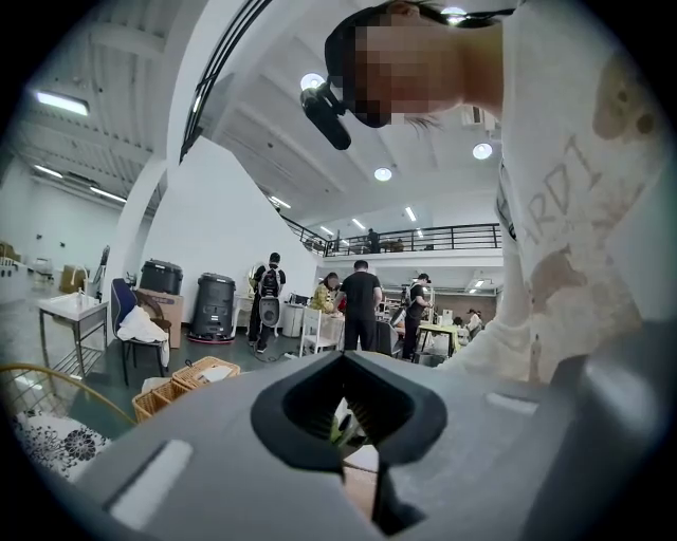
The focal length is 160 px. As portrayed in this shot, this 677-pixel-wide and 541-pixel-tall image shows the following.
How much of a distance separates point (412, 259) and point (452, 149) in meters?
3.844

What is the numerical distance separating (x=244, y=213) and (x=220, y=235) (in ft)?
2.366

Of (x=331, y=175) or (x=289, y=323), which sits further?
(x=331, y=175)

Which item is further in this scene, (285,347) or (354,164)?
(354,164)

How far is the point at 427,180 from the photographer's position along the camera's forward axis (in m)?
5.033

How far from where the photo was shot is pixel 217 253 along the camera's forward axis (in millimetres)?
2572

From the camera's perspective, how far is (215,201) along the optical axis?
2498 mm

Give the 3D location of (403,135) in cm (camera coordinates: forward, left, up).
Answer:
(381.5, -195.4, 417.9)

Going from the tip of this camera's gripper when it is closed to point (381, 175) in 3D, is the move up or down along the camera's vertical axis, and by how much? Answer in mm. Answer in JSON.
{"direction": "up", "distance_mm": 2931}

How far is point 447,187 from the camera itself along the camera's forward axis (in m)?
4.702

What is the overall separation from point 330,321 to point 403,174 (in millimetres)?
5925

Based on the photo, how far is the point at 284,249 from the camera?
3.891m

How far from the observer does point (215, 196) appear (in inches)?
97.74

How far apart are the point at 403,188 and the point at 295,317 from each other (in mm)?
5970

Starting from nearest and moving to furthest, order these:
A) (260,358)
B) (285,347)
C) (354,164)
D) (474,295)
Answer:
(260,358) → (285,347) → (354,164) → (474,295)

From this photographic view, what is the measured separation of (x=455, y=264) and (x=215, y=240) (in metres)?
5.762

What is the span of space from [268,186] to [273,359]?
24.928 ft

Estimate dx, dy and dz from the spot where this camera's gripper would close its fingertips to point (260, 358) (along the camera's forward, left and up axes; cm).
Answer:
(188.9, 114.5, -120.4)

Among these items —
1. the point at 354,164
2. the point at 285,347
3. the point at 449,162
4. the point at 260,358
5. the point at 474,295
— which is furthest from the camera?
the point at 474,295

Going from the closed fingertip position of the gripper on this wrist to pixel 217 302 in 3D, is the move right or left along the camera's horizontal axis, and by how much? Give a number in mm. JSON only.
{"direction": "left", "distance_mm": 1816}

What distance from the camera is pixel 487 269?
4132 mm

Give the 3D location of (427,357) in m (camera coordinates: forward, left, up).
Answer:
(2.198, -1.418, -1.387)

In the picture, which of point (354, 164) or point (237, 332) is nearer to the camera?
point (237, 332)

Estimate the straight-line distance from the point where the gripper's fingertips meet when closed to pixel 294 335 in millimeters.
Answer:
3706

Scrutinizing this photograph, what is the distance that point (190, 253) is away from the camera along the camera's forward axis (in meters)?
2.176

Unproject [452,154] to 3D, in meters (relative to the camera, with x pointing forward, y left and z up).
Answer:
(3.829, -3.636, 3.796)

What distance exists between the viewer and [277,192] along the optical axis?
7187mm
